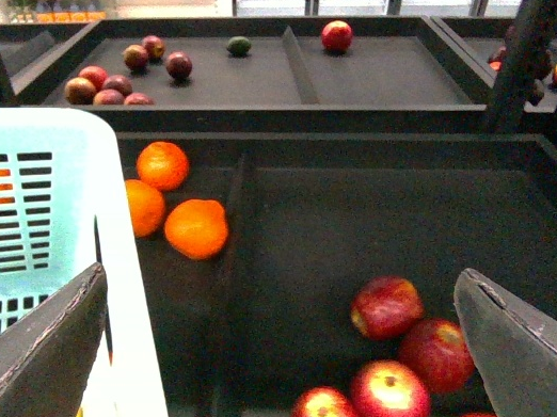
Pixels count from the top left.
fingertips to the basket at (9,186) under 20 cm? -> No
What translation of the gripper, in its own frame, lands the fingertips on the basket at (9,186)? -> Left by 18.9 cm; down by 9.1 cm; forward by 20.3 cm
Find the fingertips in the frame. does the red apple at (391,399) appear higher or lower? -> Lower
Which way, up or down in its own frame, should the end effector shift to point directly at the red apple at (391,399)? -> Down
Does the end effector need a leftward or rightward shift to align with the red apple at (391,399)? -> Right
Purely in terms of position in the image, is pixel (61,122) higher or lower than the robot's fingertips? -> Higher
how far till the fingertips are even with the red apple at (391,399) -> Approx. 18.1 cm
